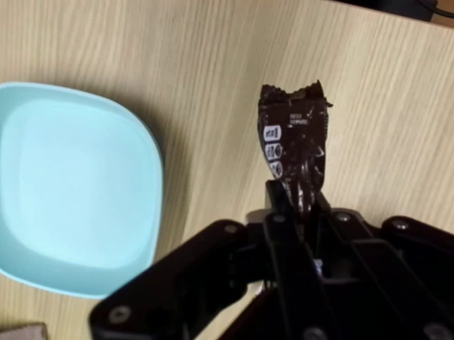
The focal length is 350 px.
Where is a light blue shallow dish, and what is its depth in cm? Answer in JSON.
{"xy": [61, 168], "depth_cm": 33.3}
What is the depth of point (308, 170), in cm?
14.0
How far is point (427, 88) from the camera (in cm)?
27.4
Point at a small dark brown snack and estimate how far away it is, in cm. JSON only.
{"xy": [294, 117], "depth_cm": 14.0}
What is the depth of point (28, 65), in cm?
31.8
